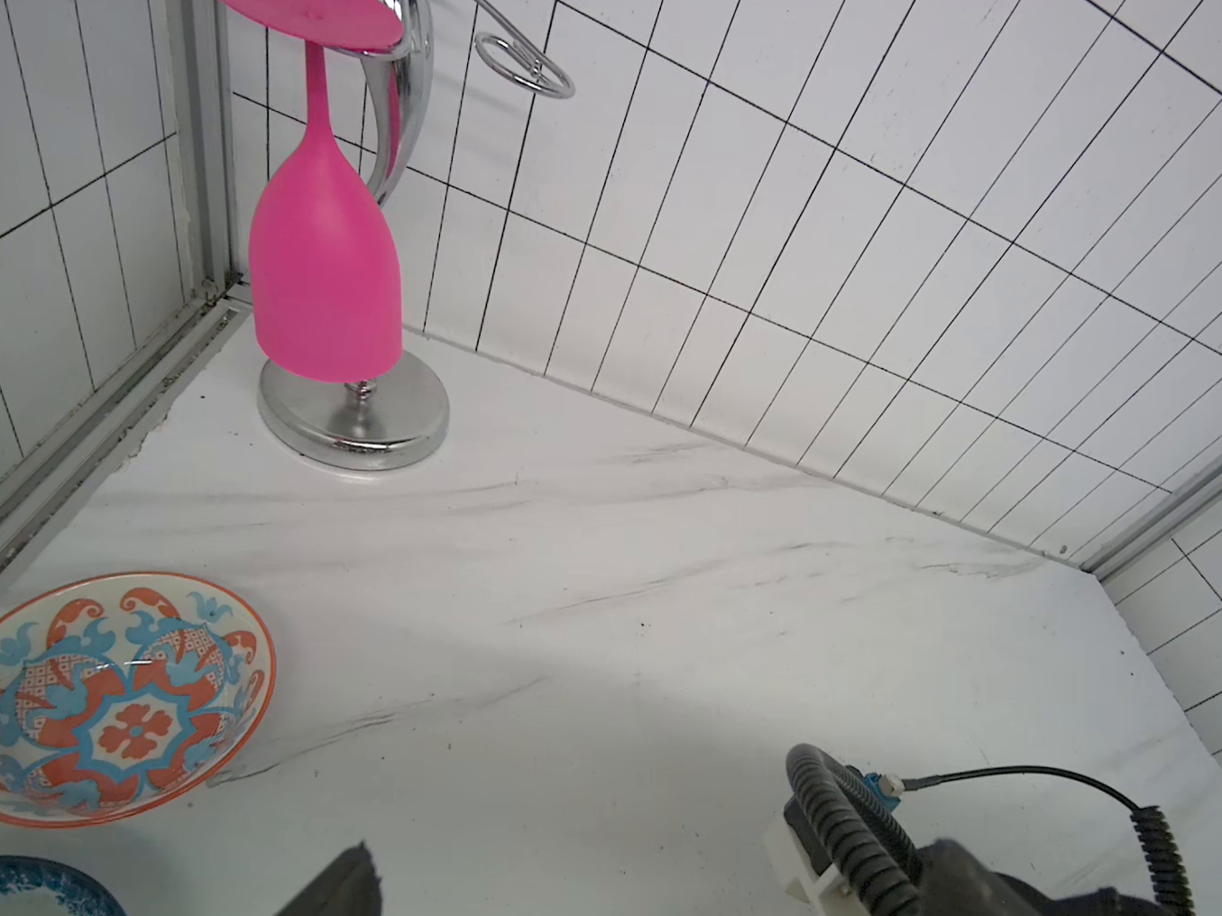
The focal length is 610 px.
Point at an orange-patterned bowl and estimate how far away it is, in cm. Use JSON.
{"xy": [105, 692], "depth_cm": 31.1}
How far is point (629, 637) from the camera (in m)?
0.47
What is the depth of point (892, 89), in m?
0.51
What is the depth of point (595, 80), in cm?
49.6
